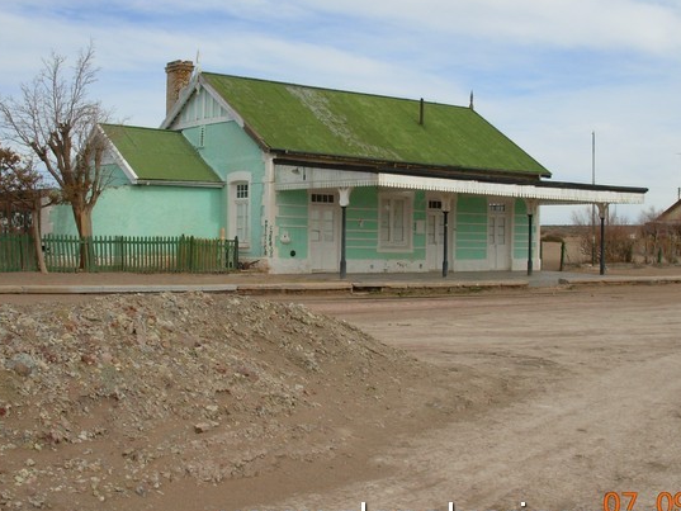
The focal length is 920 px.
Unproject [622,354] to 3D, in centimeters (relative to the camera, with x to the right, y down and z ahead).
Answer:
(411, 144, 1347)

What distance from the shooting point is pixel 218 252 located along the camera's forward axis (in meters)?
28.2

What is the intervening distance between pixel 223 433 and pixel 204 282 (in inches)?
676

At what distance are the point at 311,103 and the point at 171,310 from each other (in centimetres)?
2481

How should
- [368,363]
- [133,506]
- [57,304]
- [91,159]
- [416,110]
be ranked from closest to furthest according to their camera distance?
[133,506] → [57,304] → [368,363] → [91,159] → [416,110]

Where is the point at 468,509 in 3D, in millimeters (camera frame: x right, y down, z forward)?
(857, 1696, 6196)

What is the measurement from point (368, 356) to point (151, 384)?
3367 mm

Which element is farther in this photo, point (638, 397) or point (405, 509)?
point (638, 397)

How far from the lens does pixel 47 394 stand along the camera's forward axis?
6722 mm

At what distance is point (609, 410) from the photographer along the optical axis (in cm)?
946

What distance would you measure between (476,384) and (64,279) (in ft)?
51.4

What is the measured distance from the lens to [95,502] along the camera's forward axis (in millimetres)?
5871

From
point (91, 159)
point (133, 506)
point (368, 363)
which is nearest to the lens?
point (133, 506)

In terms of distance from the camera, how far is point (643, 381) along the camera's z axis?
11.2 m

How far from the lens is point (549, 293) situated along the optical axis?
87.9ft

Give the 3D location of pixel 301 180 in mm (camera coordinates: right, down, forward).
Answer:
(-1176, -2240, 27586)

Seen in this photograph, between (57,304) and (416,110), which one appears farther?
(416,110)

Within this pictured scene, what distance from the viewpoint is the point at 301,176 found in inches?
1090

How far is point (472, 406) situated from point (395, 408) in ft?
3.09

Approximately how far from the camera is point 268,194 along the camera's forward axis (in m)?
28.2

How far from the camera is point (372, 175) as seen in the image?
83.2 ft

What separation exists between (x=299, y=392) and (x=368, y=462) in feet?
4.58

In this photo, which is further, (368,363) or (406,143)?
(406,143)
